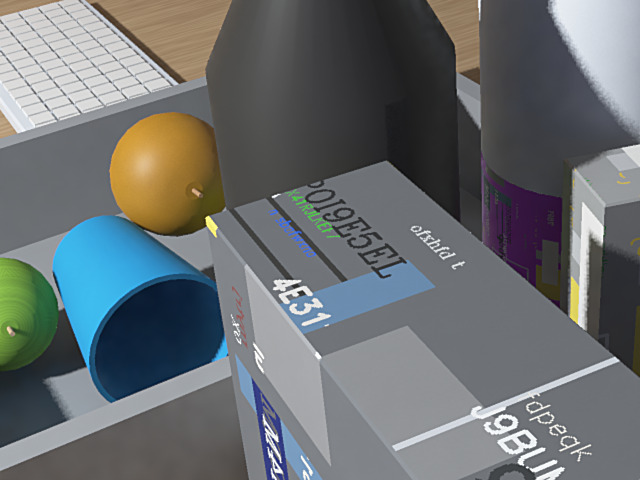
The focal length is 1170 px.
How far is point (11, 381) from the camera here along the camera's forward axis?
64.7 centimetres

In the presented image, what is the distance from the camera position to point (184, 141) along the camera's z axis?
644mm

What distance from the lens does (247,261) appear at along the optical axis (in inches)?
12.93

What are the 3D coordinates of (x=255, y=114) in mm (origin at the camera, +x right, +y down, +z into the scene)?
(-21, -41, 384)

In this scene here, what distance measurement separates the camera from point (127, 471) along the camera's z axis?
51.4cm

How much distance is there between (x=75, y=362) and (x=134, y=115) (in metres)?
0.185

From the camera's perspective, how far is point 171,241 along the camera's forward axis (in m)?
0.755

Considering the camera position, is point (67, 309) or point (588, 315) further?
point (67, 309)

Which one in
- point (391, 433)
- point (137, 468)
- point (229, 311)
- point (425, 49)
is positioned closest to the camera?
point (391, 433)

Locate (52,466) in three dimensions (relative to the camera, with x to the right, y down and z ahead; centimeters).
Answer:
(-11.2, 9.5, 49.3)

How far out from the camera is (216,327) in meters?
0.625

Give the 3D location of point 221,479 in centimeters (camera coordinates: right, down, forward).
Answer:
(-4.6, 11.1, 54.4)

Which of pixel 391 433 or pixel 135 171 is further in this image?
pixel 135 171

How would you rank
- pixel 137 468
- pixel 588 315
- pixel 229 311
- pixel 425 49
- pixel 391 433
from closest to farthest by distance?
pixel 391 433, pixel 229 311, pixel 425 49, pixel 588 315, pixel 137 468

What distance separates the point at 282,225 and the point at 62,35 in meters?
0.745

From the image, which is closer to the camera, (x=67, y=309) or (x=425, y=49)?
(x=425, y=49)

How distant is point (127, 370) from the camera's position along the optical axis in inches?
24.76

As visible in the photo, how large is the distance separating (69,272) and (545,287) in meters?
0.262

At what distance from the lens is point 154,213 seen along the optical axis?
0.648 metres

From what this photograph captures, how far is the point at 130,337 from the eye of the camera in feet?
2.144

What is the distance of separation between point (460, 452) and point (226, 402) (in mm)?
279

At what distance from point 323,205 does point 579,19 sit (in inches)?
5.45

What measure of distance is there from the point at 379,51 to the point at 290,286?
0.324 feet
